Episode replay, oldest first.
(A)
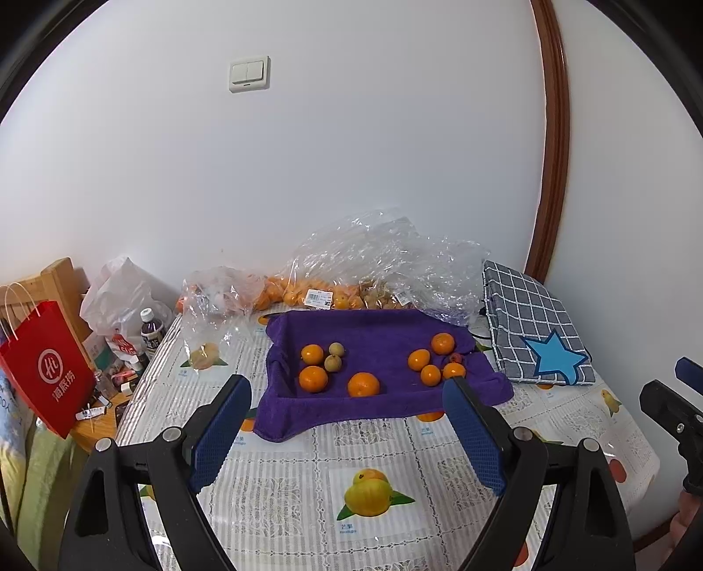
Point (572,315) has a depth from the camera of 56.4 cm.
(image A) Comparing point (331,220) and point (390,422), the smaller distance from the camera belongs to point (390,422).
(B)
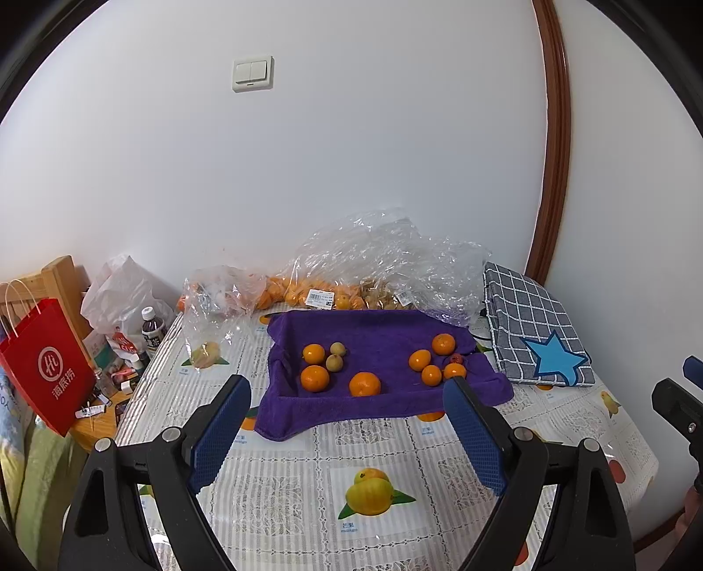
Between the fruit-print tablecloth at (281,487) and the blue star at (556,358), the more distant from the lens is the blue star.
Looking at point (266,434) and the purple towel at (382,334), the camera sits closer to point (266,434).
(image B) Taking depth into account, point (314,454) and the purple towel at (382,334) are 26.9 cm apart.
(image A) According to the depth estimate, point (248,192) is 54.3 cm from the camera.
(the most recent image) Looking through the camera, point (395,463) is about 28.6 cm away.
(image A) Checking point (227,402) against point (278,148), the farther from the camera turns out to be point (278,148).
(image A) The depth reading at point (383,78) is 43.9 cm.
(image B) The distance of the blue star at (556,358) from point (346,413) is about 42.7 cm.
